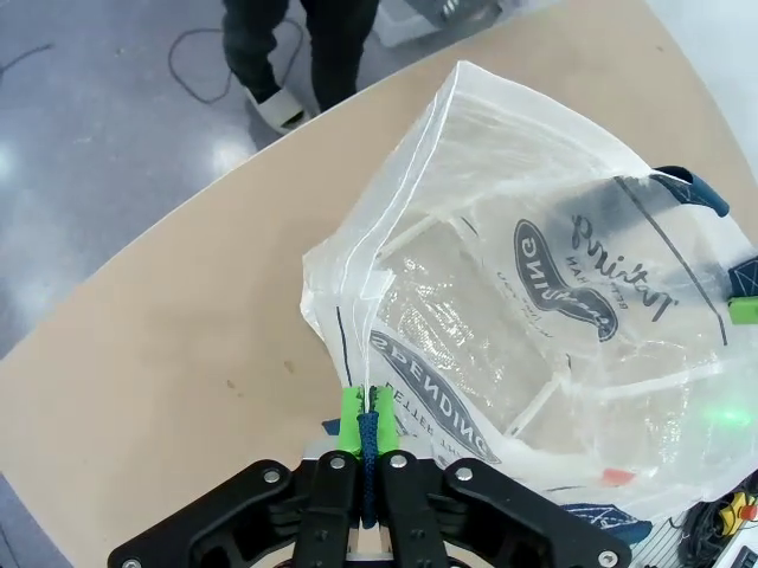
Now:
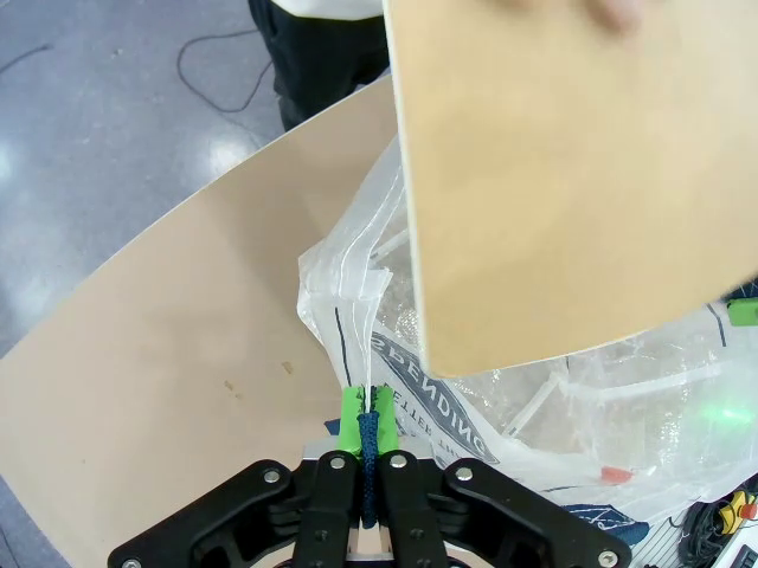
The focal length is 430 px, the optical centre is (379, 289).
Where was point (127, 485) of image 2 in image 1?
[129, 485]
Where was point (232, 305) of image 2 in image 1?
[235, 305]
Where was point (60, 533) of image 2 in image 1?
[63, 532]
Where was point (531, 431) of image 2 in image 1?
[533, 431]
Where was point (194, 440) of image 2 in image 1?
[197, 440]
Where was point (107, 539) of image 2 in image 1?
[109, 538]
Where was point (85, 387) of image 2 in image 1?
[88, 387]
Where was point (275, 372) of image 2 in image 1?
[277, 372]
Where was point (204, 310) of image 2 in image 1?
[206, 310]
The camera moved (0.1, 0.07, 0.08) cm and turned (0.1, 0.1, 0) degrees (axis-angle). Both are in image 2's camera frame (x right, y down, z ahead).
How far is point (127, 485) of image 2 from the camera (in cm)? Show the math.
In image 1: (129, 485)
Lens distortion: too large to triangulate
Depth ≈ 35.3 cm
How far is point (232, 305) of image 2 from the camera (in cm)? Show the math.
In image 1: (235, 305)
Lens distortion: small
Without the rotation = (235, 305) rotated by (-0.1, -0.1, 0) degrees = (234, 306)
Shift in x = 234 − 232 = 2 px, too small to triangulate
Depth ≈ 38.7 cm
